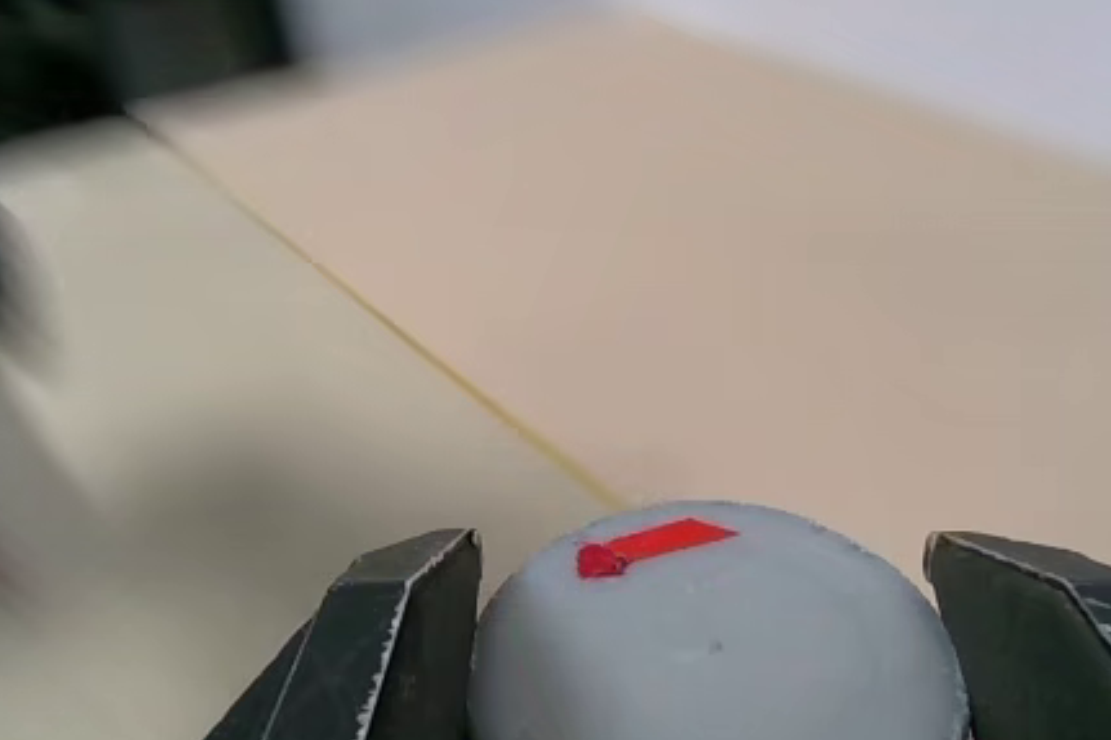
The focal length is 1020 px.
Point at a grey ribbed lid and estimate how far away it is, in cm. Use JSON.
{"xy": [720, 728], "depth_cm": 8.2}
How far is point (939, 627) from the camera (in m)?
0.09
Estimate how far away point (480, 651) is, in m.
0.09
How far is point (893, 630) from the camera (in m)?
0.09
